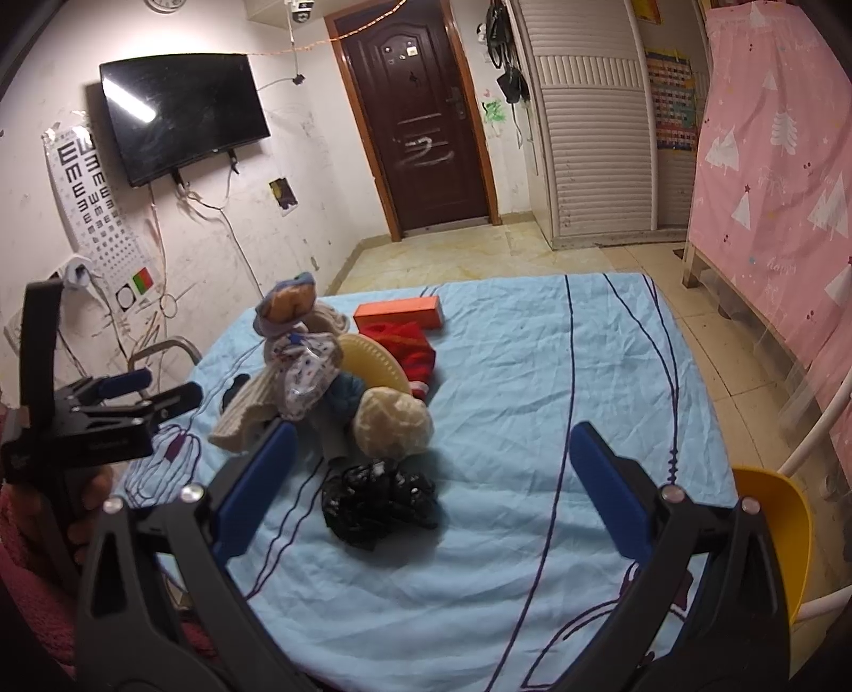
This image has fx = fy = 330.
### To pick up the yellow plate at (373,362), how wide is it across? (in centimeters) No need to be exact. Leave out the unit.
3

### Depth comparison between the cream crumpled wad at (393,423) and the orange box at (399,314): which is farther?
orange box

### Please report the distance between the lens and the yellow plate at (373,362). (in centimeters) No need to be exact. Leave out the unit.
22

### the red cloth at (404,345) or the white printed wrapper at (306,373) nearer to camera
white printed wrapper

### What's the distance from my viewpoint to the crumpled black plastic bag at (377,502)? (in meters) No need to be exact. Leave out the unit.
0.16

